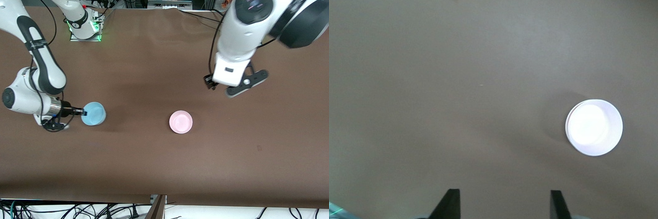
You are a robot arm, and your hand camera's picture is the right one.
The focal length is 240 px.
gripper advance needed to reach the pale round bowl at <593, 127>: 387 mm
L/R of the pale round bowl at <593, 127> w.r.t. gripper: right
